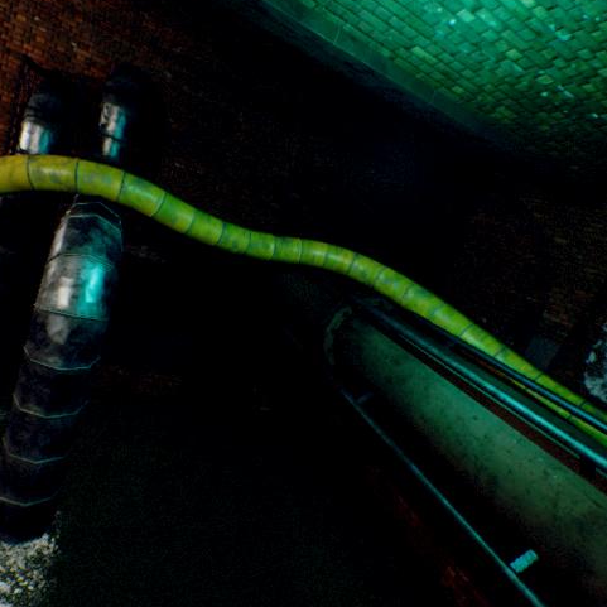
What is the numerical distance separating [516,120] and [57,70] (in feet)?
23.6

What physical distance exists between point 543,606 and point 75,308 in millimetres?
4104

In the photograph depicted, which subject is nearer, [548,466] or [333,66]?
[548,466]

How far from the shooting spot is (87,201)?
431 cm

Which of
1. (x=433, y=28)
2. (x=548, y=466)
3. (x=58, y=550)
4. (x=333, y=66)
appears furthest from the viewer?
(x=58, y=550)

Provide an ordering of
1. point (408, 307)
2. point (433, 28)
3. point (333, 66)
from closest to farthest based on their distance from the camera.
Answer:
1. point (433, 28)
2. point (333, 66)
3. point (408, 307)

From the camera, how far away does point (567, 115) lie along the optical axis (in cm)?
432

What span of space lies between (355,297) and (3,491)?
14.1 ft

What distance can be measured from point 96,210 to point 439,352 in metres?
3.66

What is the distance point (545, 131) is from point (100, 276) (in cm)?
495

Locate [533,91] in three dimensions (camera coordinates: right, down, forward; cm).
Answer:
(217, -202, 405)

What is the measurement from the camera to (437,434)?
12.8 ft

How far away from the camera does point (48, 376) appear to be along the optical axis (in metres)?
3.38

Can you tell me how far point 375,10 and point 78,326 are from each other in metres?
3.68

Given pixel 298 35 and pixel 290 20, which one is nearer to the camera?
pixel 290 20

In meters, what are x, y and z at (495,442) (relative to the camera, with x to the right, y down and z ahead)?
(1.55, 1.14, 3.44)

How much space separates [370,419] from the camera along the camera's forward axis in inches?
179

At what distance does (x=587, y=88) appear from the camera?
3.84 meters

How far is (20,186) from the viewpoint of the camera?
441 cm

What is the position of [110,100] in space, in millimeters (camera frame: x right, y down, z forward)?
(-3109, -3249, 6241)

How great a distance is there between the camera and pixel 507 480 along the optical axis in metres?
3.25

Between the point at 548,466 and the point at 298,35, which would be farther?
the point at 298,35

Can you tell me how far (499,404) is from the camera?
3.67 m
